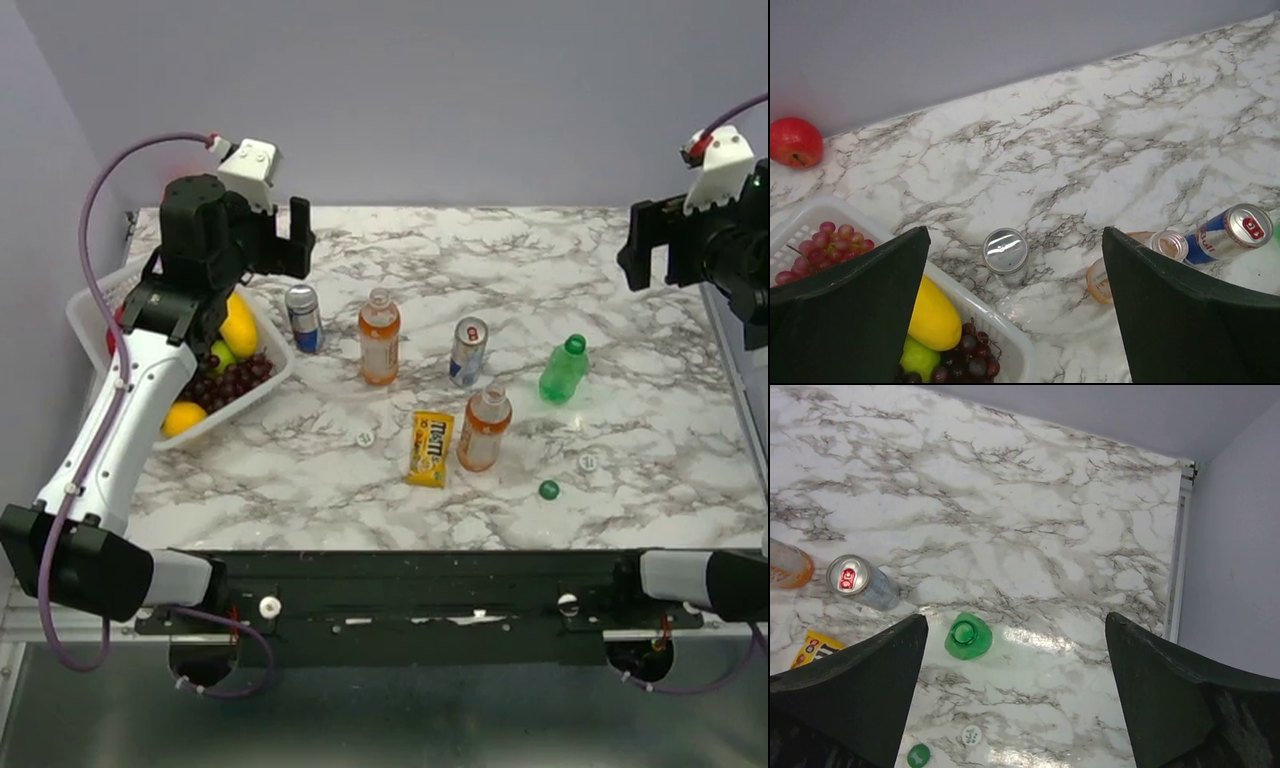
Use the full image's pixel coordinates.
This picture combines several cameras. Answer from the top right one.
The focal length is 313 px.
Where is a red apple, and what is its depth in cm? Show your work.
Position in the image: (796, 142)
Edge pixels: (796, 117), (796, 169)
Size in the image = 169 − 117 = 52 px
Actual size ≈ 8.2 cm
Distance from the camera = focal length × actual size / size in the image = 313 × 8.2 / 52 = 49.4 cm
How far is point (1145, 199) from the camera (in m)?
0.507
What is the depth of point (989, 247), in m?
0.335
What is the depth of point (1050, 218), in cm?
49.4
